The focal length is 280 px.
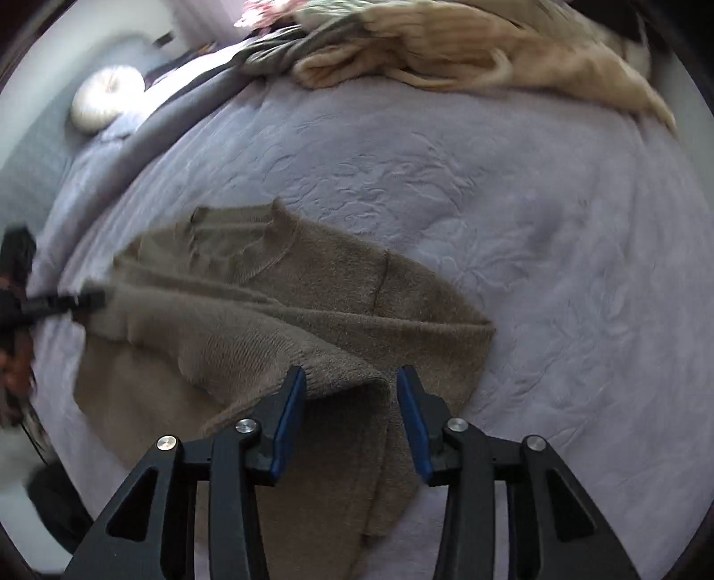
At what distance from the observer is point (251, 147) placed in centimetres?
28.6

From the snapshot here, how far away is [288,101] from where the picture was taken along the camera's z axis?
0.326m

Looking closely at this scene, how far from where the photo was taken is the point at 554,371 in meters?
0.146

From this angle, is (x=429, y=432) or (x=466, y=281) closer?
(x=429, y=432)

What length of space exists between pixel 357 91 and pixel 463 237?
264 millimetres

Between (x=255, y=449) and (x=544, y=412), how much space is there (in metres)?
0.173

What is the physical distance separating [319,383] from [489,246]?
15.5 centimetres

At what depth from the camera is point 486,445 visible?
0.066 meters

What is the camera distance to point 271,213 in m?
0.233

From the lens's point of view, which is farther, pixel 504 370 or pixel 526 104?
pixel 526 104

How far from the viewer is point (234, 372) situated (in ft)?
0.497

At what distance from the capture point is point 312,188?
9.48 inches

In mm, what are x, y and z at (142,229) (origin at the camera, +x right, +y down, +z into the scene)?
(-300, -109, 300)

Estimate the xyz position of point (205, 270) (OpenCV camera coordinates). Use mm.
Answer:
(-137, -33, 231)

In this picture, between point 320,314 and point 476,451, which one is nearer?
point 476,451

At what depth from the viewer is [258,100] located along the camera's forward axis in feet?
1.246

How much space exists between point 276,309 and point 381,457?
12.3 cm

